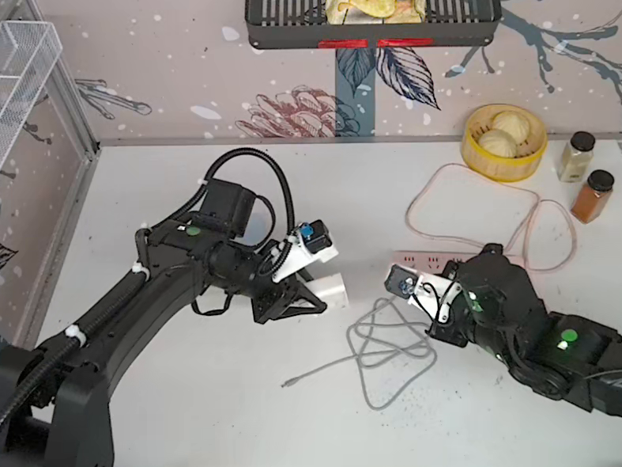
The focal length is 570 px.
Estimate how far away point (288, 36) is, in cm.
94.0
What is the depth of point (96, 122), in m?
1.241
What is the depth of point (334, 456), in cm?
82.7
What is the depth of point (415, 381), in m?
0.898
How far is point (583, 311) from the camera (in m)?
0.980
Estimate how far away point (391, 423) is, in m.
0.859
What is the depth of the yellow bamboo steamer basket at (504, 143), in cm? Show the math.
True size ≈ 17.9 cm
Opposite edges: (461, 143), (546, 143)
Apparent size = 546 − 461 = 85 px
Depth = focal length × true size / apparent size = 570 × 17.9 / 85 = 120.0 cm
